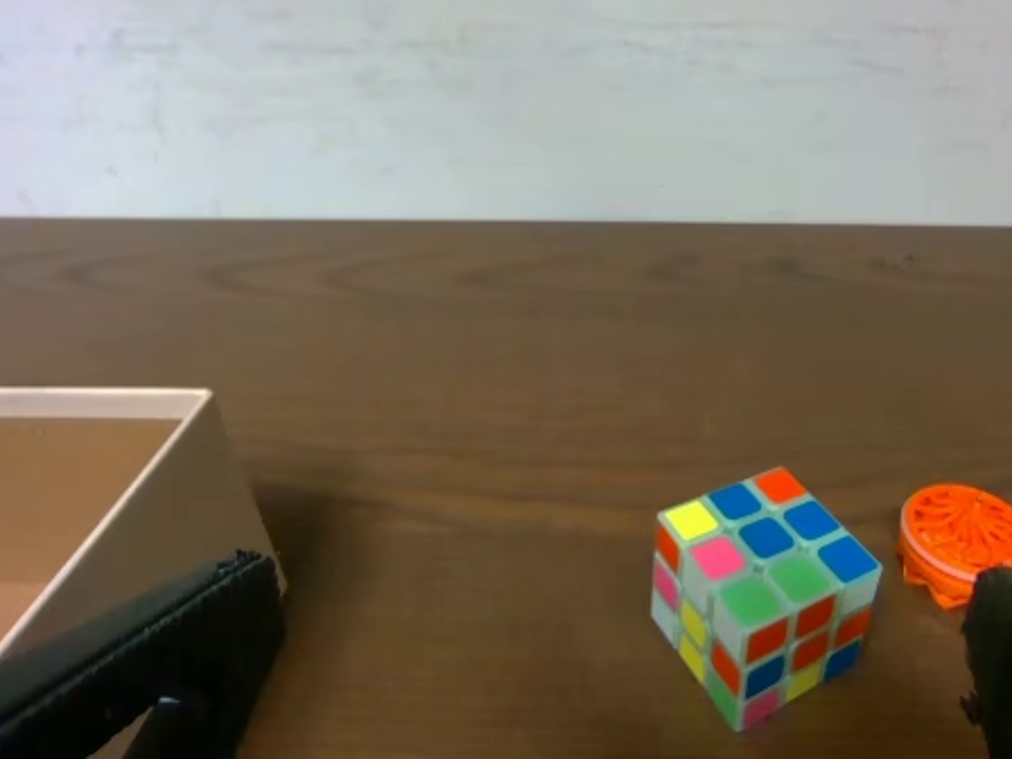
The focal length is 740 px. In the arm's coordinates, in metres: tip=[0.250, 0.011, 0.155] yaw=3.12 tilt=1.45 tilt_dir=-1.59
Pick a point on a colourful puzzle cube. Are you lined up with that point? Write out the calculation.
Colourful puzzle cube: at (766, 577)
Spot straight below the gripper: below the picture
Error right in the picture ≈ 0.041 m
Error up in the picture ≈ 0.099 m
Picture right, in the arm's axes = (cos(yaw), sin(yaw)) = (cos(3.12), sin(3.12)) = (-1.000, 0.022)
Picture up, in the arm's axes = (-sin(yaw), cos(yaw)) = (-0.022, -1.000)
Move = error right × picture right + error up × picture up = 0.041 × (-1.000, 0.022) + 0.099 × (-0.022, -1.000) = (-0.043, -0.098) m
Target = tip + move = (0.250, 0.011) + (-0.043, -0.098) = (0.207, -0.087) m
Distance to move = √((-0.043)² + (-0.098)²) = 0.107 m
Lined up (within 0.02 m)? 0.107 ≥ 0.02, so no
